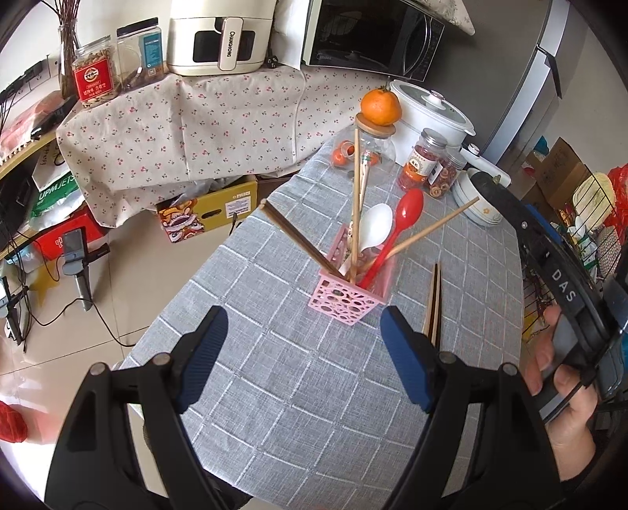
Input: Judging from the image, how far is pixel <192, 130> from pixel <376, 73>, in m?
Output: 0.542
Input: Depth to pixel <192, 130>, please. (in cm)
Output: 45.5
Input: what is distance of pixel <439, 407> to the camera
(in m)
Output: 0.051
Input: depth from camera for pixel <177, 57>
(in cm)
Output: 33.7
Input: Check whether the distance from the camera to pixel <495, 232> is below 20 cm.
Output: no
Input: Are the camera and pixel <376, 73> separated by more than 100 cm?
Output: no
